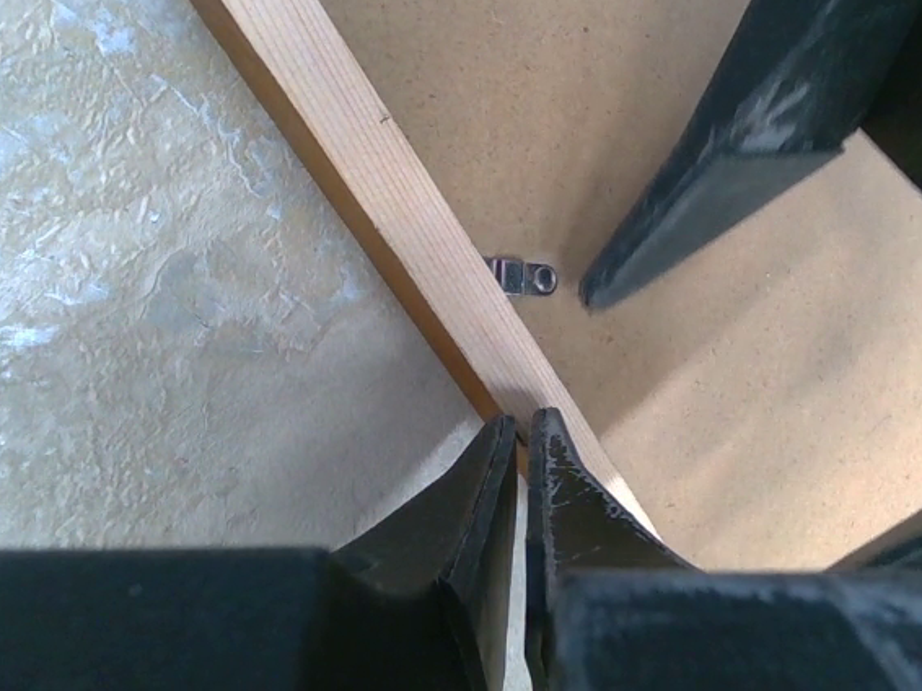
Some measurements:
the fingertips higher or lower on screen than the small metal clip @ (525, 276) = lower
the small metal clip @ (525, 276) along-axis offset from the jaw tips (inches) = 1.2
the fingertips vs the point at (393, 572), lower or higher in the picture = higher
